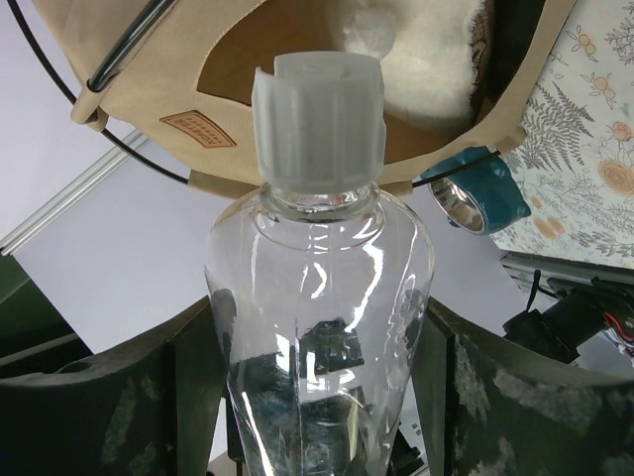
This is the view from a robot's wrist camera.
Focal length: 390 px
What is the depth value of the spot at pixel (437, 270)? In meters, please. 0.877 meters
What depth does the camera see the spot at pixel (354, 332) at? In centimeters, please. 10.7 centimeters
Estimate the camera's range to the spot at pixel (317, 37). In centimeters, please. 31.1 centimeters
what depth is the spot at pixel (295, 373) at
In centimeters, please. 11.1 centimeters
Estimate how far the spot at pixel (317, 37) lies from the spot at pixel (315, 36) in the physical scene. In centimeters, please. 0.2 centimeters
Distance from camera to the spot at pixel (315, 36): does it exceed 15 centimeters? Yes
